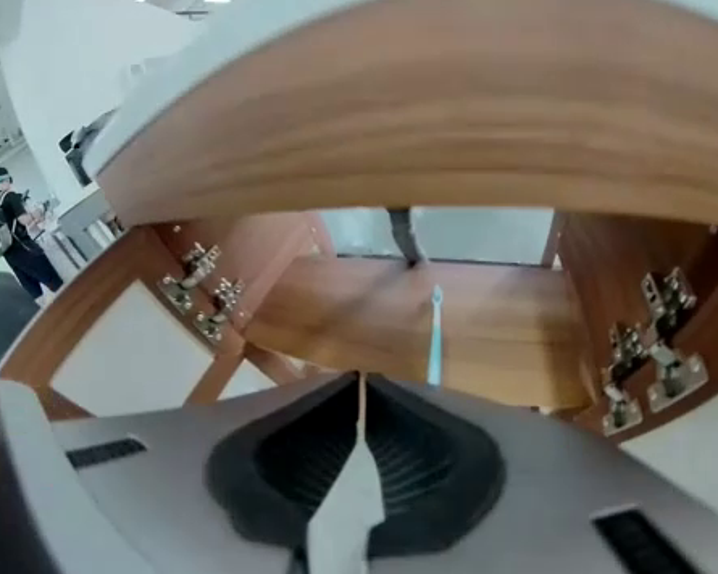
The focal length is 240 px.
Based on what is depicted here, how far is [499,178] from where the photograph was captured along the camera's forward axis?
6.5cm

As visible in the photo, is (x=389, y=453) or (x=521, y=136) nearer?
(x=521, y=136)

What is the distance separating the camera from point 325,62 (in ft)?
0.19

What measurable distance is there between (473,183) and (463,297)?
32.4 cm

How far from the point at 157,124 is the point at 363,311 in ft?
1.14

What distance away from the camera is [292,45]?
0.184 feet

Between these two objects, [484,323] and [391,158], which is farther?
[484,323]

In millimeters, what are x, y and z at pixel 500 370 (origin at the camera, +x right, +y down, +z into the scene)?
(178, 110, 278)

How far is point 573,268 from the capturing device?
0.31 meters

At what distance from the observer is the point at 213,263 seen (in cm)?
33.7

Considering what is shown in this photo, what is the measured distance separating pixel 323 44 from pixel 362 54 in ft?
0.05

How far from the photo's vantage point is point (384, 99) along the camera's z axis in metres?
0.06

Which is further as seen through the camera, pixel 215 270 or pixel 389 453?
pixel 215 270

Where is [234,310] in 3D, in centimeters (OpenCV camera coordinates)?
(-20.7, 4.3, 38.6)

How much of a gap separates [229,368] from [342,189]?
15.91 inches

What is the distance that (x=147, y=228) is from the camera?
23.7 centimetres

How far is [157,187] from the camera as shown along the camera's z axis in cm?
14.1

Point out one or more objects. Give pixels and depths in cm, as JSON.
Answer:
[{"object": "light-blue toothbrush", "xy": [438, 336], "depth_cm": 33.4}]
